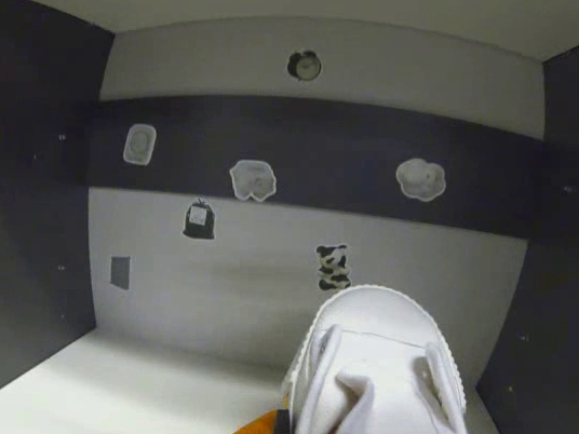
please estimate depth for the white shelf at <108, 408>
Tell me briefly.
0.236 m from the camera.
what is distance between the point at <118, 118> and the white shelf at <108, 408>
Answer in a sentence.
I get 0.338 m.
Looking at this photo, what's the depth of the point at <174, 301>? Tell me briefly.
0.354 m, roughly.
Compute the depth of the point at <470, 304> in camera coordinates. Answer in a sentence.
Its depth is about 0.307 m.
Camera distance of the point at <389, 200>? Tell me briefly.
About 0.308 m.
